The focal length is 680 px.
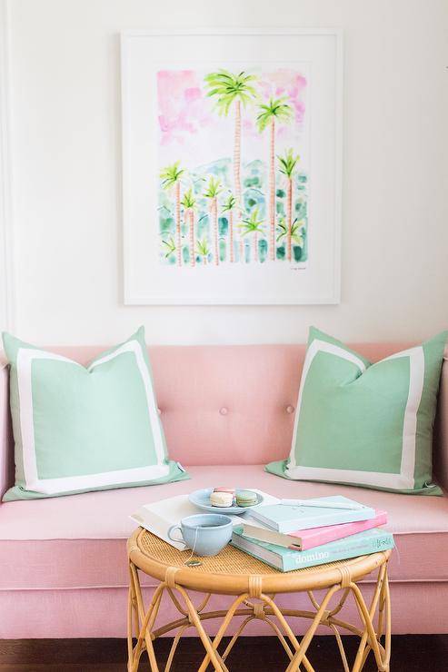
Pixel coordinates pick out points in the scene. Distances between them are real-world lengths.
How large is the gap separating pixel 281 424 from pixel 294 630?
72 cm

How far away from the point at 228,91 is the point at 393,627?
1.84 metres

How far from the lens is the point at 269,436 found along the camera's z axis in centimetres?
226

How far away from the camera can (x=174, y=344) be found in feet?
8.39

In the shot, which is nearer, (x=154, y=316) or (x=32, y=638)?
(x=32, y=638)

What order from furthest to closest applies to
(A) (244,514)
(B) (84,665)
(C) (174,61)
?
(C) (174,61), (B) (84,665), (A) (244,514)

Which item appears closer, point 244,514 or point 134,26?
point 244,514

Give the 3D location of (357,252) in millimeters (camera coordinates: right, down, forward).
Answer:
(501, -315, 2543)

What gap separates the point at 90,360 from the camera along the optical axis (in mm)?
2271

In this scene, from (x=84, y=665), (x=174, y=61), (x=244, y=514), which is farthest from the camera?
(x=174, y=61)

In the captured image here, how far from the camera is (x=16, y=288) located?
2.52m

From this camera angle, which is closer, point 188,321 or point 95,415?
point 95,415

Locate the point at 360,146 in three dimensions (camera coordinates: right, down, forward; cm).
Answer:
(50, -70, 251)

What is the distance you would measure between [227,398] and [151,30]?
1.34 m

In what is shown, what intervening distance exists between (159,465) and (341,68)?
1.55m

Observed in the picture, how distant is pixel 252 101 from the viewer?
247cm

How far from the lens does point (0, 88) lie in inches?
94.0

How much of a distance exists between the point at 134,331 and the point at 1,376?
68cm

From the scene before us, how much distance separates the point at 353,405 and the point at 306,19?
4.71 feet

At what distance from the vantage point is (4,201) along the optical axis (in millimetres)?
2432

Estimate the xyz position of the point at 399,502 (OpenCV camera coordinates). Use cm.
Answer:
(47, 45, 183)

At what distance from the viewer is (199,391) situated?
7.43 ft

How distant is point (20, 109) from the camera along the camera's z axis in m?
2.47
